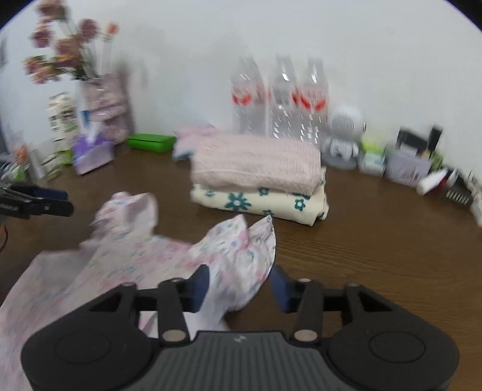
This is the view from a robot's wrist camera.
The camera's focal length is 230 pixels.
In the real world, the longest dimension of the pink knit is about 164 millimetres.
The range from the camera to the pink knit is 279 millimetres.
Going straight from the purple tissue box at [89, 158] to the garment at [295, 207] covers 503 millimetres.
